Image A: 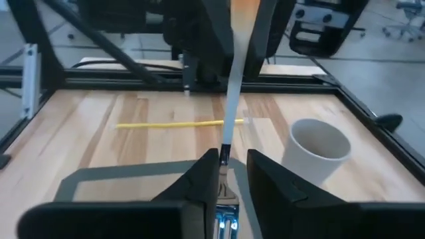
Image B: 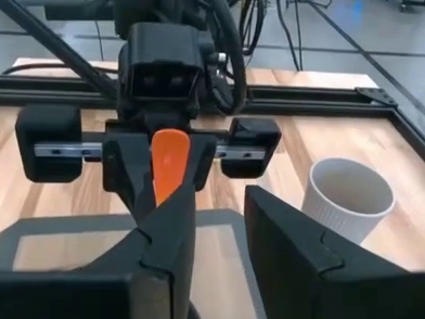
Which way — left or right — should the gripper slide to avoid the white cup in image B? left
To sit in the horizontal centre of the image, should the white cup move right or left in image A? left
